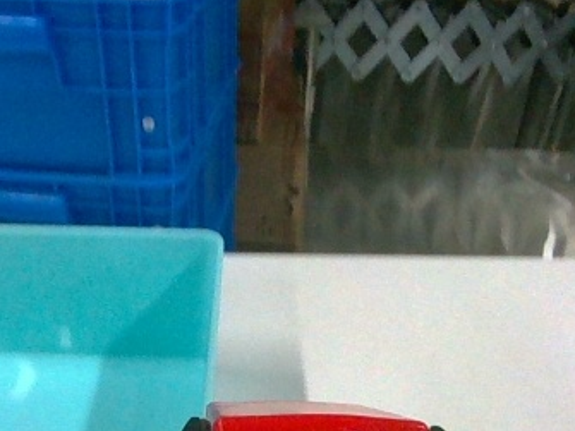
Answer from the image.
1. What's the range from the camera to the point at 103,136?
61.6 centimeters
2. Guess how far the point at 170,112 is from the lens.
61.1 centimeters
3. Does the gap between the lens and the point at 119,112 exceed 100 centimeters? (Y/N)
N
4. Please tell me the depth of the point at 244,205 as seen from the camera.
108.3 centimeters
